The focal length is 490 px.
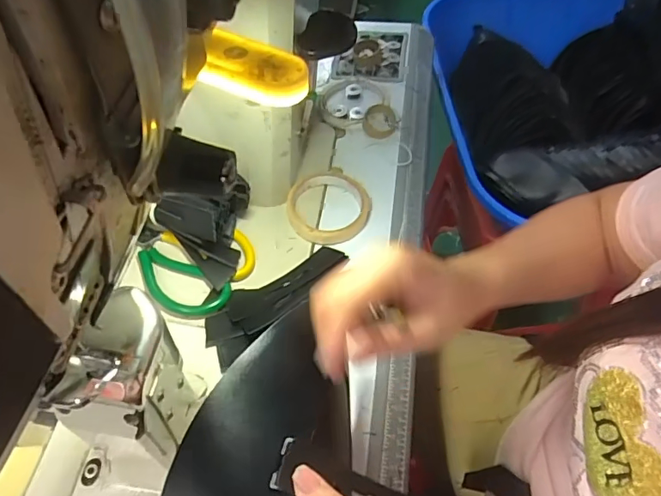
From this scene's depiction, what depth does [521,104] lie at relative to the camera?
780mm

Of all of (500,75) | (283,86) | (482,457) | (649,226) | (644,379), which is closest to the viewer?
(283,86)

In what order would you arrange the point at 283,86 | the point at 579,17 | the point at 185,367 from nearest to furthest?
the point at 283,86, the point at 185,367, the point at 579,17

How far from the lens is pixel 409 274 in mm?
281

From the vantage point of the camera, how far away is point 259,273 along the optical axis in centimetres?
49.8

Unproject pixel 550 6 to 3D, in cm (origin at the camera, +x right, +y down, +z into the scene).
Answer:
(43.8, -48.1, 97.4)

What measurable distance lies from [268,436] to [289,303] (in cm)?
21.7

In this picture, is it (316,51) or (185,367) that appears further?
(185,367)

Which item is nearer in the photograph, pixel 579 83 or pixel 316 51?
pixel 316 51

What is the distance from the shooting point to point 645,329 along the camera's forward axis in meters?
0.276

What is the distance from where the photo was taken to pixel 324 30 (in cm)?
38.9

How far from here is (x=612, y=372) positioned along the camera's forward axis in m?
0.285

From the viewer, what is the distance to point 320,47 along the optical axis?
376mm

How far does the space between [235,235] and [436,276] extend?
282 mm

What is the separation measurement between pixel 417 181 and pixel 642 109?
46.4 cm

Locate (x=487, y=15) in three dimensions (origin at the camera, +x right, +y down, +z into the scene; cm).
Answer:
(30.6, -45.3, 95.5)

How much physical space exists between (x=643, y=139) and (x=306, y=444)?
2.201 feet

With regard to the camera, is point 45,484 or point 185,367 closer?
point 45,484

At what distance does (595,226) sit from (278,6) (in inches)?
12.02

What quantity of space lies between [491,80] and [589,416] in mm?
686

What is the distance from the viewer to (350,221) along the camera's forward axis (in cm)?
52.0

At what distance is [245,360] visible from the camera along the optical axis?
27.9cm

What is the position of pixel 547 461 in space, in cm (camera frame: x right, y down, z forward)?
(17.2, 16.9, 38.9)
